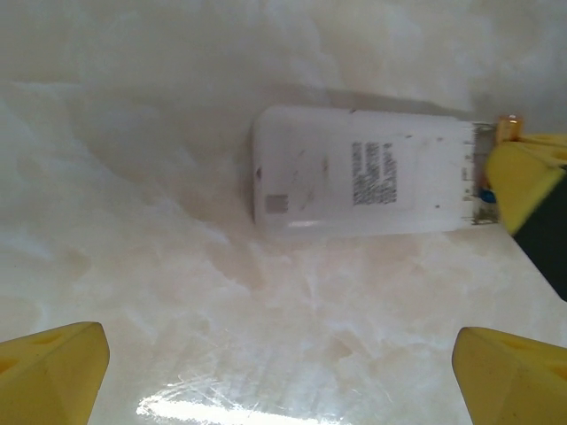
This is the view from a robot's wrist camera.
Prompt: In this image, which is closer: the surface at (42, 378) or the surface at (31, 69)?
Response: surface at (42, 378)

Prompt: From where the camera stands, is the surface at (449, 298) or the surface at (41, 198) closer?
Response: surface at (41, 198)

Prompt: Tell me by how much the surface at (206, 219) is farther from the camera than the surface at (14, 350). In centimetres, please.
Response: 7.3

